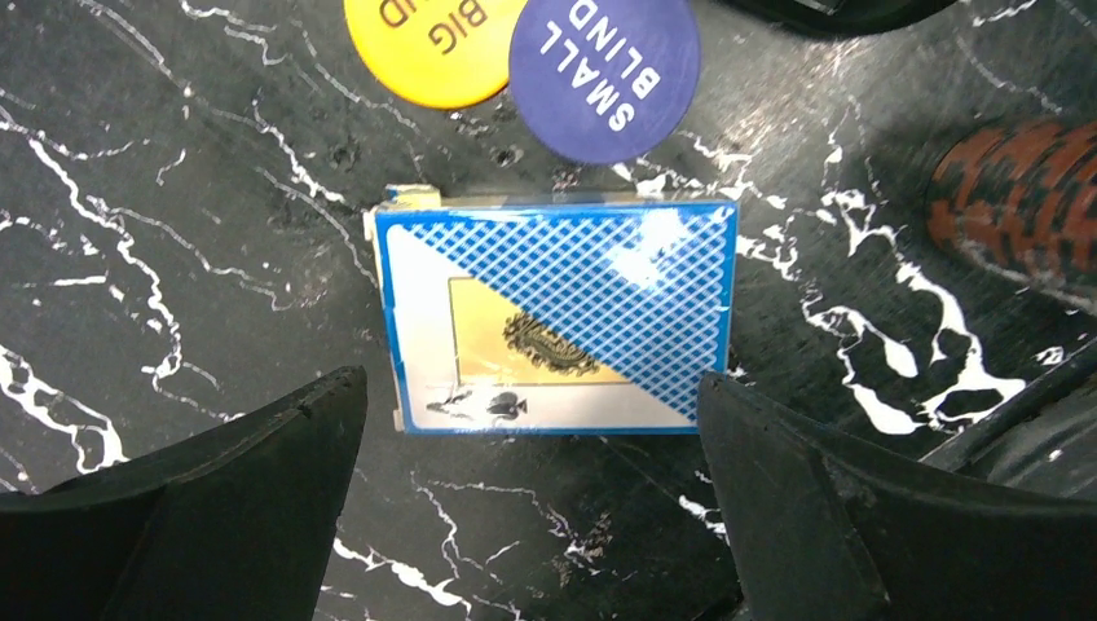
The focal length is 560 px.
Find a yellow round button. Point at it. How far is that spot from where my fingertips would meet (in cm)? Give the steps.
Where the fingertips would meet: at (529, 382), depth ≈ 14.9 cm
Yellow round button: at (432, 44), depth ≈ 14.0 cm
Forward = object depth − fingertip depth = 14.0 − 14.9 = -0.9 cm
Right of the fingertips ≈ -2.4 cm
Down from the fingertips ≈ -8.6 cm
Total distance = √(forward² + right² + down²) = √((-0.9)² + (-2.4)² + (-8.6)²) = 9.0 cm
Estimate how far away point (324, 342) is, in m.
0.18
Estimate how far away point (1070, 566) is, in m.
0.05
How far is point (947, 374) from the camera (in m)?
0.17
